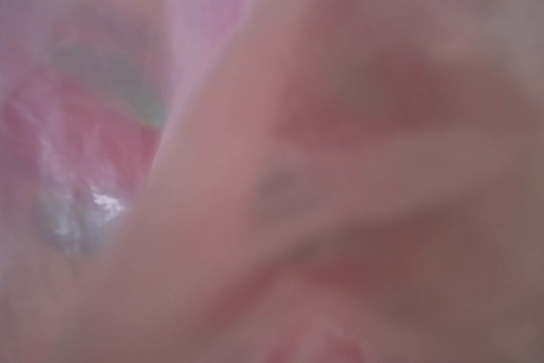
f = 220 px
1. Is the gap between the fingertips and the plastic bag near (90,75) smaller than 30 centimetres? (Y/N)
Y.
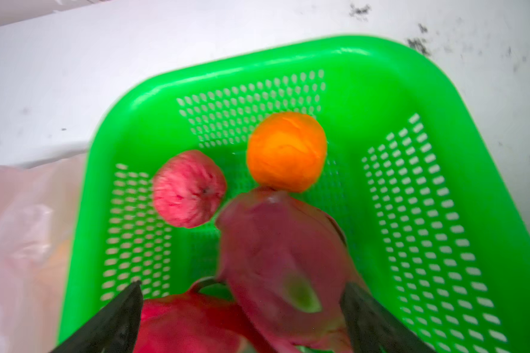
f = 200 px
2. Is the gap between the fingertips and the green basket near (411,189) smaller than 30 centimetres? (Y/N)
Y.
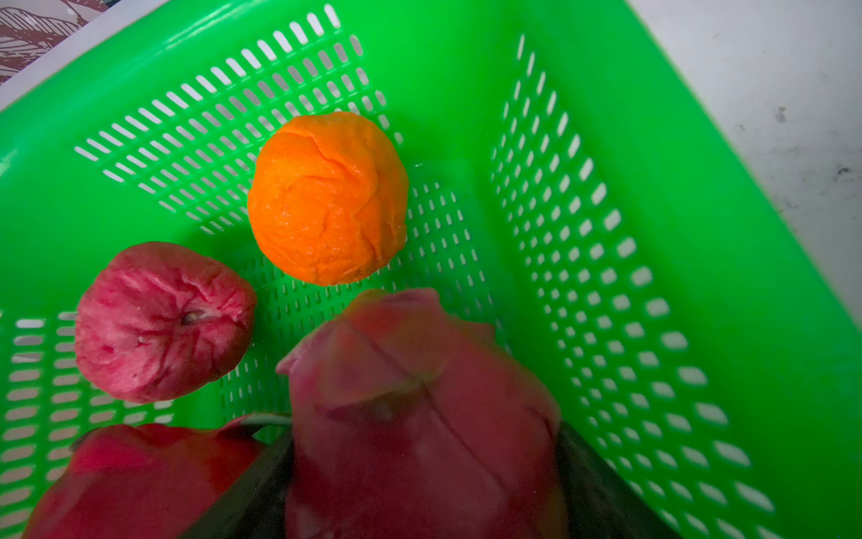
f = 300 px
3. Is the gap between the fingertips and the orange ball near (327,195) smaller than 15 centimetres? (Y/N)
Y.
